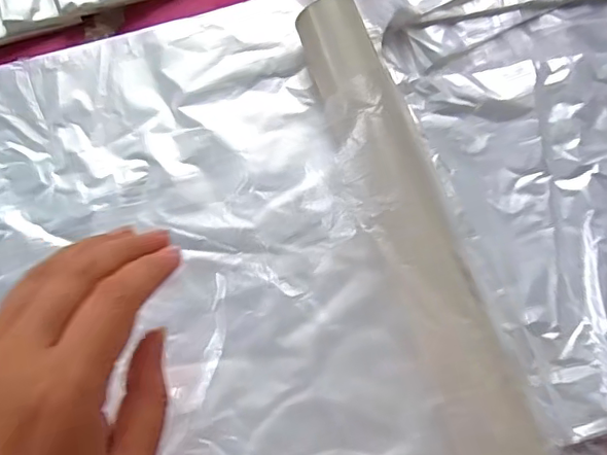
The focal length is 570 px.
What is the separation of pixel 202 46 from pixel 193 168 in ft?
0.28

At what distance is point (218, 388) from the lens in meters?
0.31

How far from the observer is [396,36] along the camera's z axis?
0.38 m

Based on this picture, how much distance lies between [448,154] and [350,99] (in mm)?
73

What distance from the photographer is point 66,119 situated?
0.34 m

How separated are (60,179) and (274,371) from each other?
16.8cm

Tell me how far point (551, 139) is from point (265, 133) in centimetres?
17.0

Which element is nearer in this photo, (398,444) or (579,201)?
(398,444)

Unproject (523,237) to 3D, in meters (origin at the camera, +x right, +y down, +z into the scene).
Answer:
(0.122, 0.004, 0.342)

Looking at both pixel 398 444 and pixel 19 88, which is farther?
pixel 19 88

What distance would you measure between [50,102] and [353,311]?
225mm

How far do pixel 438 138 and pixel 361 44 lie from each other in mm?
74

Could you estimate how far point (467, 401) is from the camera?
291 millimetres

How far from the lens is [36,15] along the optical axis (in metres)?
0.35

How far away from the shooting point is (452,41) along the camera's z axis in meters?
0.38

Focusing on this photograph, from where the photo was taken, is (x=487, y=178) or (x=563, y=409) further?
(x=487, y=178)

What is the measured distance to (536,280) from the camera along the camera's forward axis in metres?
0.34

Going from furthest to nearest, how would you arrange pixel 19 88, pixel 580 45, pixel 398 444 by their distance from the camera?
1. pixel 580 45
2. pixel 19 88
3. pixel 398 444

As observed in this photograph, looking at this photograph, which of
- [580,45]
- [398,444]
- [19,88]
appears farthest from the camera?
[580,45]

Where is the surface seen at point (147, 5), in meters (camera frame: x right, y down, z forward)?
(-0.108, -0.154, 0.374)

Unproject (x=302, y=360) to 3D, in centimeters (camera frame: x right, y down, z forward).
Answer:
(-0.2, 7.0, 31.6)

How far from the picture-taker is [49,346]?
181 mm

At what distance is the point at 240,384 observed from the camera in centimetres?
31.1
